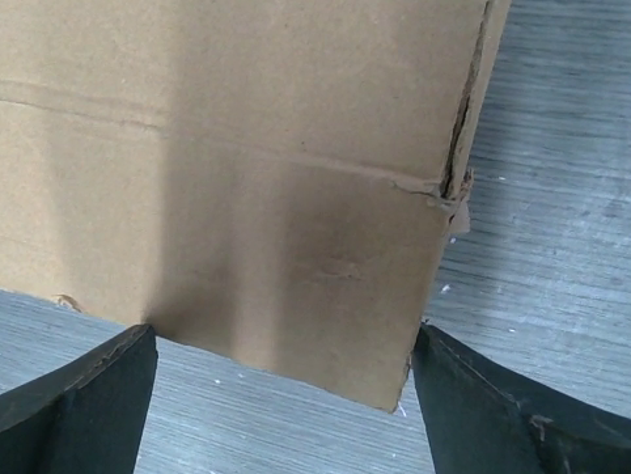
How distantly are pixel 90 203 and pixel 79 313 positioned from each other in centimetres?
11.3

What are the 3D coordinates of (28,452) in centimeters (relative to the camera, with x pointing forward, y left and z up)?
(7.3, 4.4, -3.3)

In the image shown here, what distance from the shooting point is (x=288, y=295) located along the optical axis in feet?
0.427

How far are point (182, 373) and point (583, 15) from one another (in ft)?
0.637

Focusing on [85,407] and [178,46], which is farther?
[178,46]

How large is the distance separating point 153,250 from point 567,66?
132 millimetres

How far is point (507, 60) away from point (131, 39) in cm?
11.0

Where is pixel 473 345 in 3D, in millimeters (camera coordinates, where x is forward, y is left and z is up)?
(185, -56, -39)

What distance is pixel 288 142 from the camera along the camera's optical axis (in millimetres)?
119

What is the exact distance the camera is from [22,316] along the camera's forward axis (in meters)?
0.236

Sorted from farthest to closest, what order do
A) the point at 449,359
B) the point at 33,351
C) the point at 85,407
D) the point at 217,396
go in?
the point at 33,351, the point at 217,396, the point at 449,359, the point at 85,407

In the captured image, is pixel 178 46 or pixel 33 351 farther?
pixel 33 351

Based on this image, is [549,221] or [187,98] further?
[549,221]

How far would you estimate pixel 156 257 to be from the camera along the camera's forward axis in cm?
13.5

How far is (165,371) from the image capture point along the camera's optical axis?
22.2 centimetres

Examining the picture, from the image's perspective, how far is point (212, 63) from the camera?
0.118m

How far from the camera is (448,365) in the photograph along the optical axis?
116 millimetres

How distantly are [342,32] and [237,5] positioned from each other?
0.079 feet

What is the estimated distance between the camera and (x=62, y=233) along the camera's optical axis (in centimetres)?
14.0

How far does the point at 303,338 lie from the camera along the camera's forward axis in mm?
133

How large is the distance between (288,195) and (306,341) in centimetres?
3.8

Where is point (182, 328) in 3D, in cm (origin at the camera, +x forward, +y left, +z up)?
(14.0, 3.7, -2.5)

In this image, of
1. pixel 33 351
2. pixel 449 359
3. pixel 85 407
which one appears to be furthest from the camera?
pixel 33 351
